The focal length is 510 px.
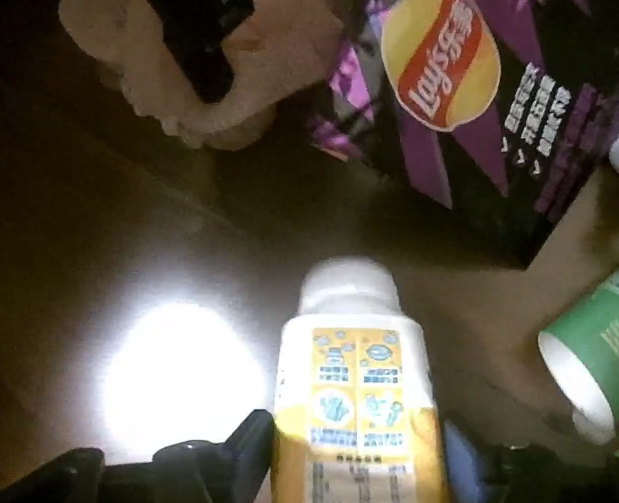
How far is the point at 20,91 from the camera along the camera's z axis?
12.23 inches

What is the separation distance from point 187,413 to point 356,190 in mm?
144

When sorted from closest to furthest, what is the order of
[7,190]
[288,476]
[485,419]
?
[288,476]
[485,419]
[7,190]

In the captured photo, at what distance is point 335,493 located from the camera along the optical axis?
0.10 meters

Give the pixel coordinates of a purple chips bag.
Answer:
(507, 41)

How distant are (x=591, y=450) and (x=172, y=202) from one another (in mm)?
257

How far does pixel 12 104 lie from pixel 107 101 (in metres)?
0.09

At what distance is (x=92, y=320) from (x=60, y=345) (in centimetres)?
2.6

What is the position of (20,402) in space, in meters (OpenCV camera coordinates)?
(-0.175, 0.085, 0.262)

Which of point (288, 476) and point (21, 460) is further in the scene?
point (21, 460)

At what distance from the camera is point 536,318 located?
0.23m

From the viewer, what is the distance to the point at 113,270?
0.27m

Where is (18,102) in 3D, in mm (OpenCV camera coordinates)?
(-205, -109, 309)

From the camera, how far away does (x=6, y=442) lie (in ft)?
0.84

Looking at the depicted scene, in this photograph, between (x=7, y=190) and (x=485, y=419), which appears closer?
(x=485, y=419)

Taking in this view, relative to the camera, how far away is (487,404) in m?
0.23

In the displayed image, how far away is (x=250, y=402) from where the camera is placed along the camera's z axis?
0.25 m

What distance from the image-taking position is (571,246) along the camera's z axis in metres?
0.24
